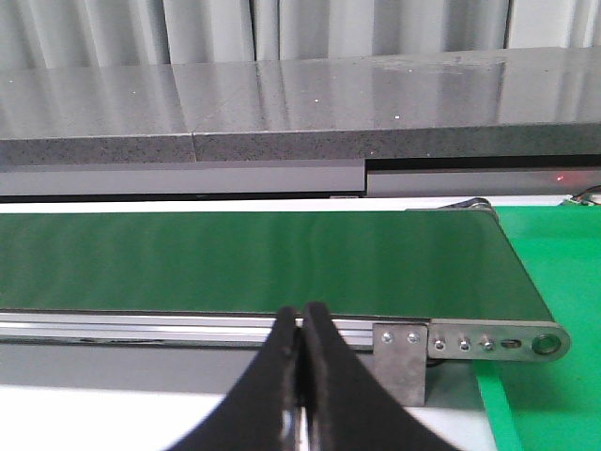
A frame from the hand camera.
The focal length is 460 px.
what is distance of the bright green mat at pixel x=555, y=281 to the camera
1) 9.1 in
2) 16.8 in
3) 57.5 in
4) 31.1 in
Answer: 2) 16.8 in
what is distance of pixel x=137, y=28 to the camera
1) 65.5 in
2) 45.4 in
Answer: 2) 45.4 in
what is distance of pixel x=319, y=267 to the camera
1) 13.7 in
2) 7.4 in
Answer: 1) 13.7 in
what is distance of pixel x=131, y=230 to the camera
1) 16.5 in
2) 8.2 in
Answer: 1) 16.5 in
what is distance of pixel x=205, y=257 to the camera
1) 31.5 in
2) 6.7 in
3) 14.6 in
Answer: 3) 14.6 in
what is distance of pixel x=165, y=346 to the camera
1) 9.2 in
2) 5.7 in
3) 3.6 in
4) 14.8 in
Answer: 4) 14.8 in
